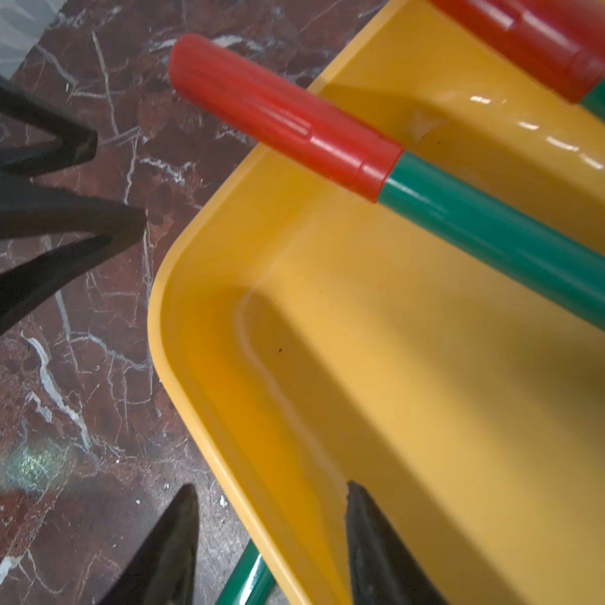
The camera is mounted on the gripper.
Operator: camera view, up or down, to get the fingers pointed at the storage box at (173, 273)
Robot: up
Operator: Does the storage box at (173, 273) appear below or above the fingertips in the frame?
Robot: Above
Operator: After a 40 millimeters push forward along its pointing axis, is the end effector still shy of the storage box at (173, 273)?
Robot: Yes
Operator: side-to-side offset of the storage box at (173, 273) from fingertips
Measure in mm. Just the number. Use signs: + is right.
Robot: -51
